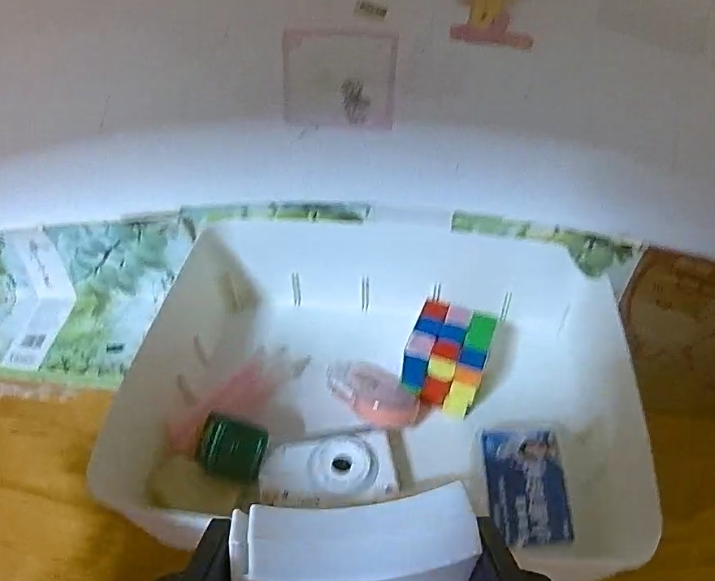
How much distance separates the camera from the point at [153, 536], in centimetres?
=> 28.6 cm.
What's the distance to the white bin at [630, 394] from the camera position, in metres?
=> 0.267 m.
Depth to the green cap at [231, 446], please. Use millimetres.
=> 292 mm.
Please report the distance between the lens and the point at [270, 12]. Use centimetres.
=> 28.1 cm.
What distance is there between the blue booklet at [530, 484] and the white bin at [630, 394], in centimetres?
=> 8.3 cm.
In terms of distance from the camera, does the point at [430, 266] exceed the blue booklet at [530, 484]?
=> Yes.
